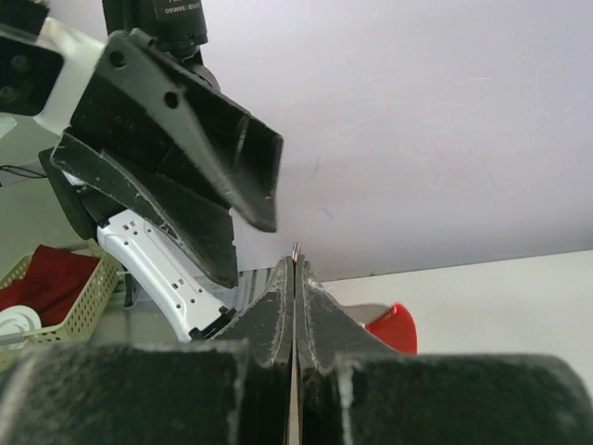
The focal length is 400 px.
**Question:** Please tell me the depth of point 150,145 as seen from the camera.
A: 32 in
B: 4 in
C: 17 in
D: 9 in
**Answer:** D

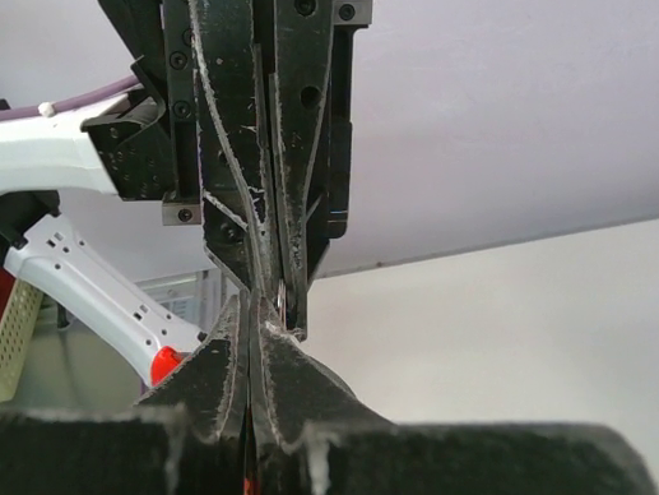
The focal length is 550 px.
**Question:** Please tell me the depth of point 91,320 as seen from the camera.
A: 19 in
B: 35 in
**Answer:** A

